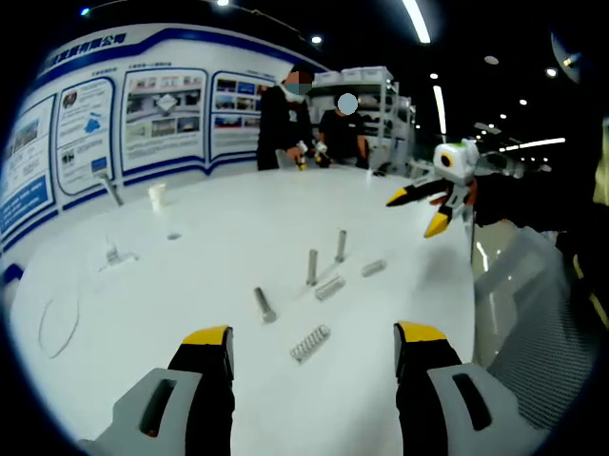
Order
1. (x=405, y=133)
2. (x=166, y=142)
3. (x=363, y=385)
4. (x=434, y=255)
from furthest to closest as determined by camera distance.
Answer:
(x=405, y=133), (x=166, y=142), (x=434, y=255), (x=363, y=385)

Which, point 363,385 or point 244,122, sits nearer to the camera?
point 363,385

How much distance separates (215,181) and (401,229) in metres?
0.89

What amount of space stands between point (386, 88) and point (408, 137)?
122.3 cm

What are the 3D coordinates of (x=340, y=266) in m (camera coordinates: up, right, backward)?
(-0.059, 0.054, -0.346)

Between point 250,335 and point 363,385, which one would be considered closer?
point 363,385

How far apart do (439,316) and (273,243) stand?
0.33m

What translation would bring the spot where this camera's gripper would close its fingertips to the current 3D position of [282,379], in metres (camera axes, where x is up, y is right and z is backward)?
(-0.087, -0.031, -0.045)

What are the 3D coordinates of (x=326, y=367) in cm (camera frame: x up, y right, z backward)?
(-14.0, 1.8, -17.6)

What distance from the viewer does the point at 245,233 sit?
0.44 metres

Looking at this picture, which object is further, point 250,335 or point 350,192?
point 350,192

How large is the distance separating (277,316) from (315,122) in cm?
281.3

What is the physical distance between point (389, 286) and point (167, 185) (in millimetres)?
2175

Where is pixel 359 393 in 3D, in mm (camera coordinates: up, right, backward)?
(-157, 48, -145)

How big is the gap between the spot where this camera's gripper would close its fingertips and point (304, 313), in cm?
13.8

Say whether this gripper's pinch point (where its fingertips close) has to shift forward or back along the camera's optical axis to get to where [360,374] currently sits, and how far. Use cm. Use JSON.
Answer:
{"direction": "forward", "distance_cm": 5.1}

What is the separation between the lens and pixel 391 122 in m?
2.27

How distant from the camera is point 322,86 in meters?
2.16

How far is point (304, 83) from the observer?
114.2 centimetres

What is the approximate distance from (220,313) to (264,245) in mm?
186

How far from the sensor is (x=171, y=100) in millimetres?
1301

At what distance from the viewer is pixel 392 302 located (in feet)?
0.87

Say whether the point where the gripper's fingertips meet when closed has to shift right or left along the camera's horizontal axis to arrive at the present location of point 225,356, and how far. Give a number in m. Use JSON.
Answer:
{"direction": "left", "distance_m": 0.043}

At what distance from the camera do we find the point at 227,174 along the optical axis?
7.339 feet

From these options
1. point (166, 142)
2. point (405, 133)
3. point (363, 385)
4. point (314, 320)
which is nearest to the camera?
point (363, 385)

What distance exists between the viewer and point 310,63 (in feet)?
8.04

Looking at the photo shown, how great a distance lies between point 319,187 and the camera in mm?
875
